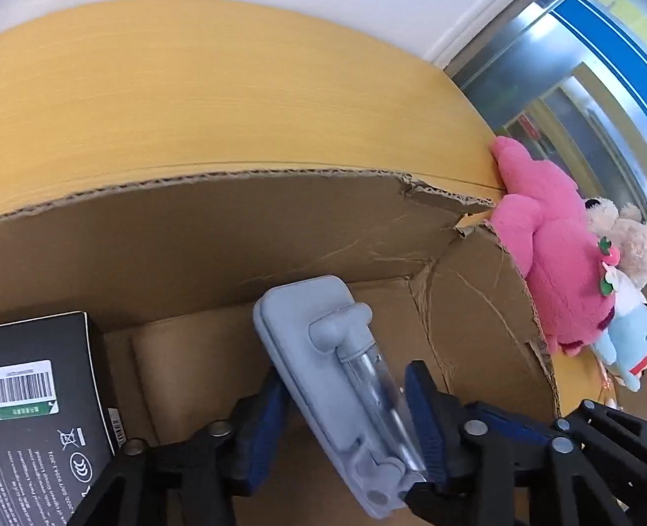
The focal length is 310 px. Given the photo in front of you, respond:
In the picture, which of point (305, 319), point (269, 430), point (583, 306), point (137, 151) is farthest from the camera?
point (583, 306)

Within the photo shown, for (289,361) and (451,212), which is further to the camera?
(451,212)

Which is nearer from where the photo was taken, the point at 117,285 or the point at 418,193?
the point at 117,285

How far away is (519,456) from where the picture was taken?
0.183 ft

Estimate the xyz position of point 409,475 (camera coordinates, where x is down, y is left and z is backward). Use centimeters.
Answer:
(8.1, -3.2, -9.3)

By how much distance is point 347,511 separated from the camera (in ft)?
0.411

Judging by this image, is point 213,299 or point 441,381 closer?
point 213,299

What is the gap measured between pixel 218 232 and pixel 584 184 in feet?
2.371

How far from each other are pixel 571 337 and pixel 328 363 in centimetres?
29.0

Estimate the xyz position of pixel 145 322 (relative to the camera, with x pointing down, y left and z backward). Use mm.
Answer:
(27, 88, -130)

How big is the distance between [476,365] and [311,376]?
0.130 metres

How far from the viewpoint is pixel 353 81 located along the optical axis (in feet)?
1.145

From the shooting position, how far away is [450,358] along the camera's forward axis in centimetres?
19.2

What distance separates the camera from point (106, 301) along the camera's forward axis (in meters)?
0.100

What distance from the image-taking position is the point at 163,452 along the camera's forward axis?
2.49 inches

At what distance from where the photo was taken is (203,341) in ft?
0.463

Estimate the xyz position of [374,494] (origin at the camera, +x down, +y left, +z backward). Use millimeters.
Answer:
(89, -18, -91)

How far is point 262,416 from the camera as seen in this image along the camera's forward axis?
0.083m

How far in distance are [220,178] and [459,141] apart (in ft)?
1.450

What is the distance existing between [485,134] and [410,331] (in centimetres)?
51.4

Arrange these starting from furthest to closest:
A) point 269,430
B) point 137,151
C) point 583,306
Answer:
point 583,306, point 137,151, point 269,430

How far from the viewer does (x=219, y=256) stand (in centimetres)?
10.9

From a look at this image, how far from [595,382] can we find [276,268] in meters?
0.558
